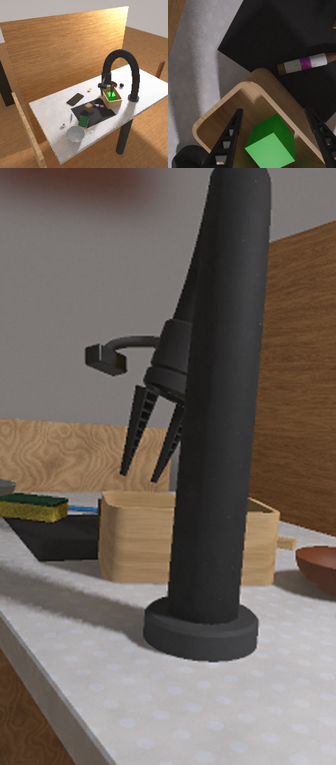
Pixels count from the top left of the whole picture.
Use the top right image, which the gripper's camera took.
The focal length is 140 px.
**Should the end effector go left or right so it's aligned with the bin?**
left

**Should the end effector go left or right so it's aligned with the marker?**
right

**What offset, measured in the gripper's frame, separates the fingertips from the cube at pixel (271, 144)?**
left by 0.001 meters, down by 0.079 meters, forward by 0.021 meters

